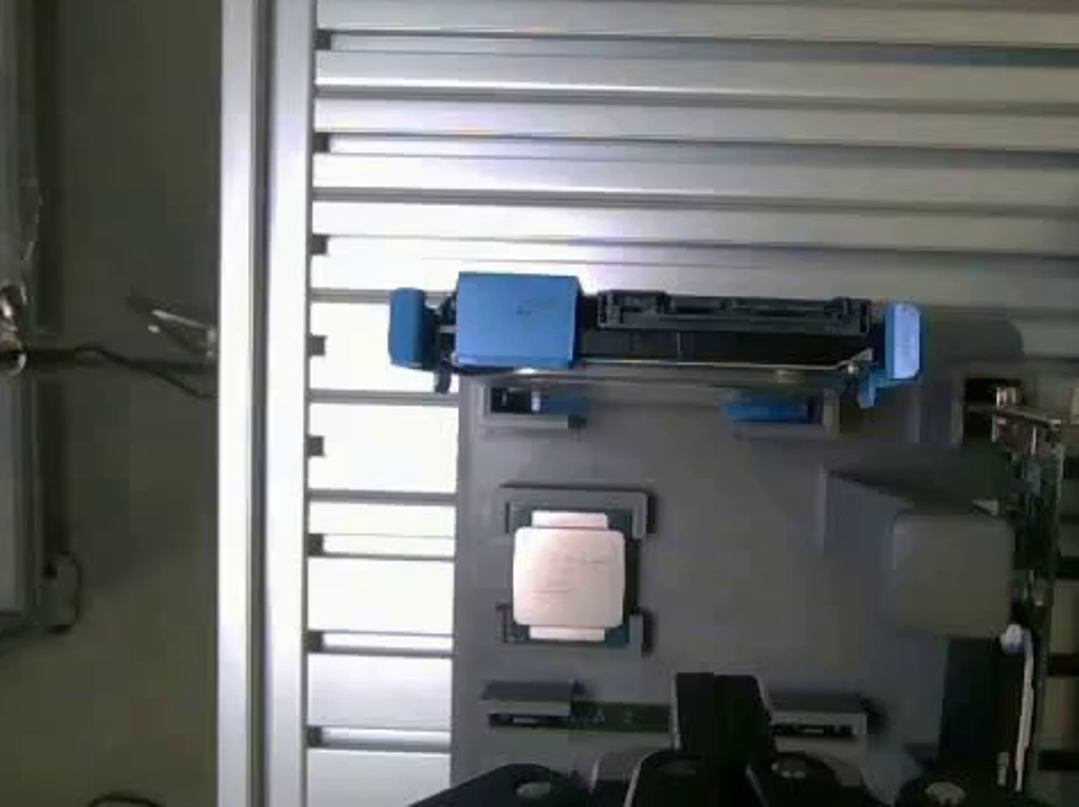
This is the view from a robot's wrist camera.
What's the square silver processor located at (566, 568)'s width?
[A] 28 millimeters
[B] 41 millimeters
B
What's the range from the camera to the square silver processor located at (566, 568)?
[A] 700 millimeters
[B] 1453 millimeters
[C] 337 millimeters
[D] 163 millimeters
C
